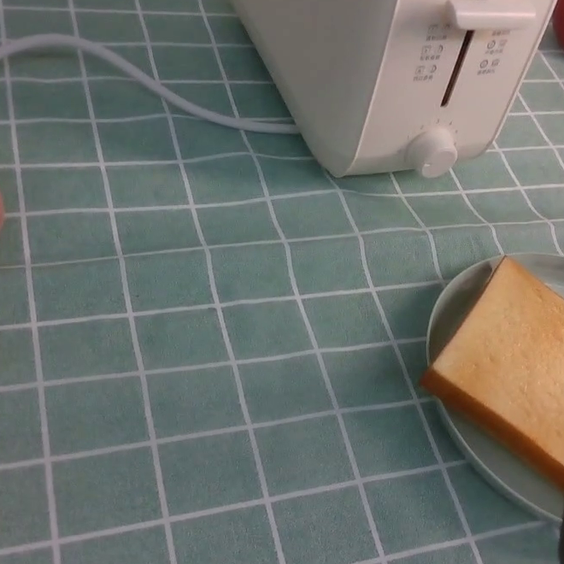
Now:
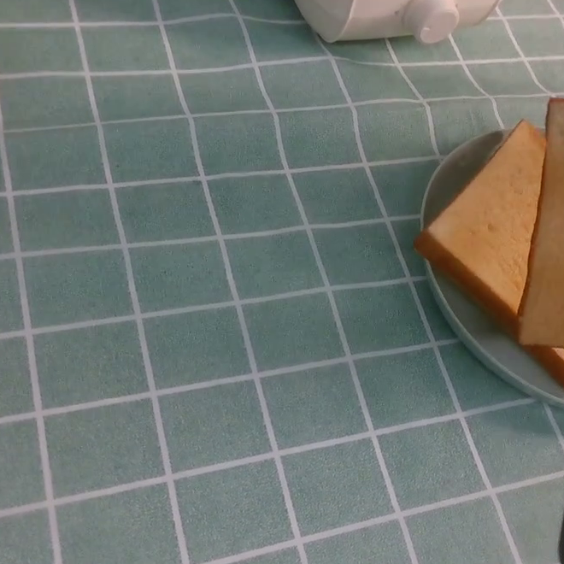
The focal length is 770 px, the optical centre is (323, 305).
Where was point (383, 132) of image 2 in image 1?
[388, 258]
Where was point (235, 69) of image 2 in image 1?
[249, 203]
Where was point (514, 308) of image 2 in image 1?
[525, 433]
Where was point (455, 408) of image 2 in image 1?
[465, 532]
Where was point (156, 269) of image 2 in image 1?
[172, 395]
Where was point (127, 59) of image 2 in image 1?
[148, 195]
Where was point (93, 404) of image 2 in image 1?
[107, 532]
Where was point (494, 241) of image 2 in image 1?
[497, 371]
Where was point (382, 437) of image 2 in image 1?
[393, 563]
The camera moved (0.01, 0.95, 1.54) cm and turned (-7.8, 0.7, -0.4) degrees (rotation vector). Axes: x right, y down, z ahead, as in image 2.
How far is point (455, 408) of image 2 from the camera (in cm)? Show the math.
Same point in image 1: (465, 532)
Lens distortion: small
Corrected for the turn = (465, 532) rotated by (7.8, -0.7, 0.4) degrees = (450, 422)
Shift in y = 422 − 408 = 14 px
Pixels from centre = 422 − 305 = 117 px
Depth = (focal length × move down − pixels from centre × move ahead) ÷ shift = (770 × 0.95 − 117 × 1.54) ÷ 14 = (731.5 − 180.18) ÷ 14 = 551.32 ÷ 14 = 39.4 cm
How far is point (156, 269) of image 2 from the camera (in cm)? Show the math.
Same point in image 1: (172, 395)
Lens distortion: small
Corrected for the turn = (172, 395) rotated by (7.8, -0.7, 0.4) degrees = (163, 289)
Shift in y = 289 − 269 = 20 px
Pixels from centre = 289 − 305 = -16 px
Depth = (focal length × move down − pixels from centre × move ahead) ÷ shift = (770 × 0.95 − (-16) × 1.54) ÷ 20 = (731.5 − (-24.64)) ÷ 20 = 756.14 ÷ 20 = 37.8 cm
